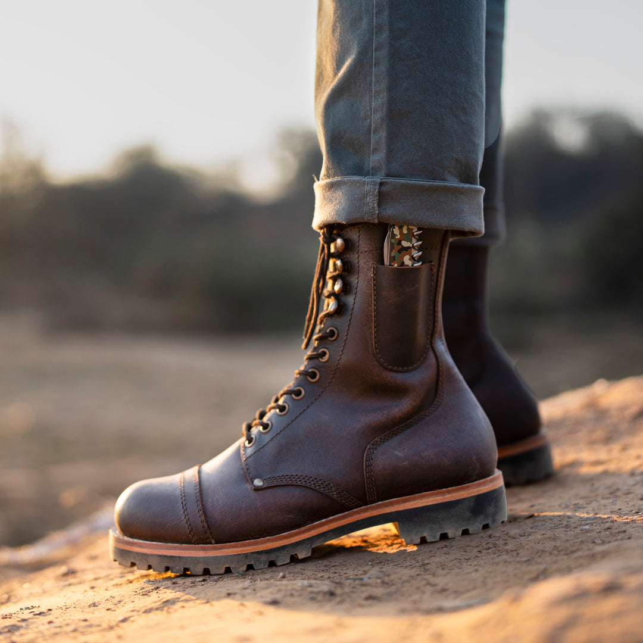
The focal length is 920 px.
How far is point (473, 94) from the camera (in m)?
0.681
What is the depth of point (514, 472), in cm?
86.5
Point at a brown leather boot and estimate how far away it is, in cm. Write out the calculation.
Pixel: (335, 433)
Edge pixels: (174, 571), (441, 340)
Apparent size = √((441 - 174)² + (571 - 340)²) = 353 px
True size ≈ 27.1 cm
Distance = focal length × true size / apparent size = 920 × 27.1 / 353 = 70.6 cm
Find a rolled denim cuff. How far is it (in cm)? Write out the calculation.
Pixel: (400, 203)
Edge pixels: (315, 198), (481, 208)
Apparent size = √((481 - 315)² + (208 - 198)²) = 166 px
True size ≈ 12.0 cm
Distance = focal length × true size / apparent size = 920 × 12.0 / 166 = 66.5 cm
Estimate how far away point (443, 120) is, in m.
0.667
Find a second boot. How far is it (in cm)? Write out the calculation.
Pixel: (492, 369)
Edge pixels: (450, 249), (533, 481)
Apparent size = √((533 - 450)² + (481 - 249)²) = 246 px
True size ≈ 23.1 cm
Distance = focal length × true size / apparent size = 920 × 23.1 / 246 = 86.4 cm
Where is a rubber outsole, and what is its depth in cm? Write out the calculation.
Pixel: (302, 541)
Edge pixels: (112, 557), (505, 503)
Apparent size = √((505 - 112)² + (557 - 503)²) = 397 px
True size ≈ 30.0 cm
Distance = focal length × true size / apparent size = 920 × 30.0 / 397 = 69.5 cm
